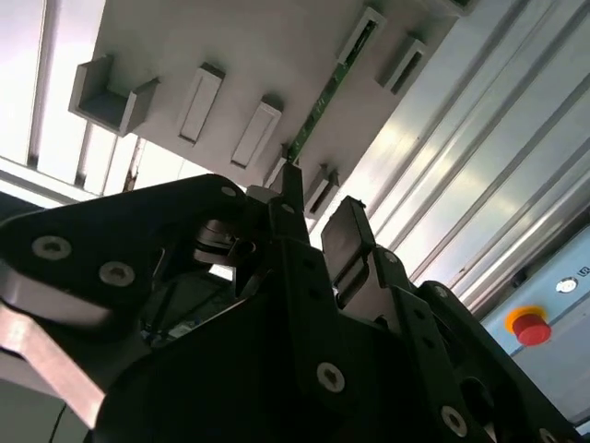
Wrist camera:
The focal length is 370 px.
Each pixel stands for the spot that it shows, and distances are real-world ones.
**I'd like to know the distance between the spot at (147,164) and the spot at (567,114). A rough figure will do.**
around 33 cm

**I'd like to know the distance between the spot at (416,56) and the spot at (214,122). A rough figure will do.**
around 15 cm

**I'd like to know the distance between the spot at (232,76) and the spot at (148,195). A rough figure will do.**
around 19 cm

